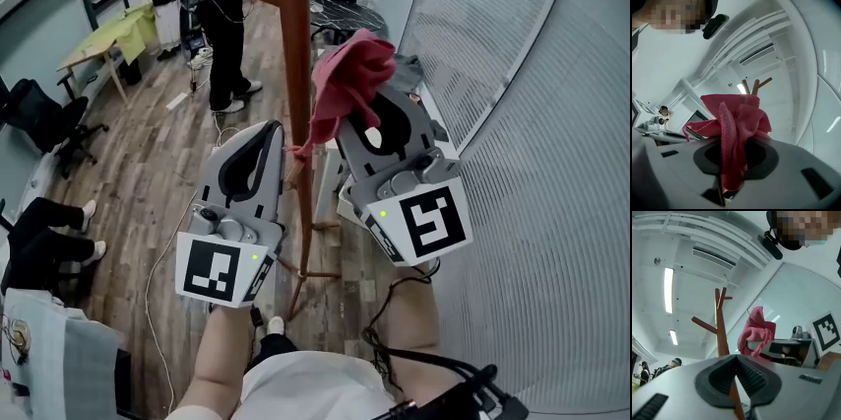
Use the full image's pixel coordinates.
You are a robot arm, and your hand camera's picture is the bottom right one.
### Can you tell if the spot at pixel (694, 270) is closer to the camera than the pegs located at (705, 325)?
No

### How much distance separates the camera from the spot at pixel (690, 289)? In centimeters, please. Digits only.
185

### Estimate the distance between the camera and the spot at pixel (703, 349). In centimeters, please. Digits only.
400

